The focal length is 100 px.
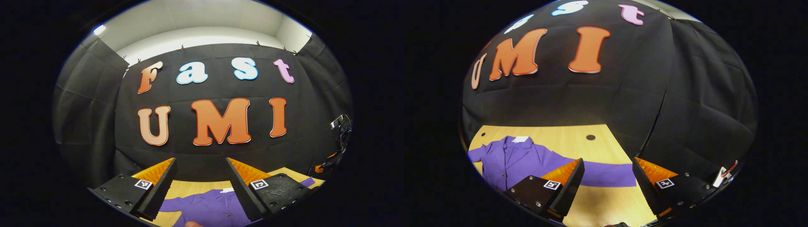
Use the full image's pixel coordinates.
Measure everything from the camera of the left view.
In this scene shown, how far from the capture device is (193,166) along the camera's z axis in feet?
2.179

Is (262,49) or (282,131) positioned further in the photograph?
(262,49)

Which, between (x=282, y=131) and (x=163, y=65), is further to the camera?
(x=163, y=65)

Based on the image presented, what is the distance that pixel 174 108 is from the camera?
2.381 ft

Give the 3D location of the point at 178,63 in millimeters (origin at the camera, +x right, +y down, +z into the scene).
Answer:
(-217, -558, 819)

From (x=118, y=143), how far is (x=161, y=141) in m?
0.574

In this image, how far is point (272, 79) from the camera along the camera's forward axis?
606 mm

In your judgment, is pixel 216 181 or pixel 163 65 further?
pixel 163 65

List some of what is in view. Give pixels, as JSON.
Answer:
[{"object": "garment", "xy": [208, 206]}]

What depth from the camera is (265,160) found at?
54.3cm

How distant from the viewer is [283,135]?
523mm

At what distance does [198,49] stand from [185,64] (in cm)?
25.0

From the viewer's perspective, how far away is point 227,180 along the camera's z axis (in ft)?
2.122

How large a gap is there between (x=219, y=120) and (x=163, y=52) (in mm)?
1101

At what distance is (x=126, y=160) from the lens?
0.715 m

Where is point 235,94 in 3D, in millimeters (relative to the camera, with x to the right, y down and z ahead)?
(230, -160, 641)

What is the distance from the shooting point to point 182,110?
0.709 meters

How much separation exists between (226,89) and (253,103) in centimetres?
21.9
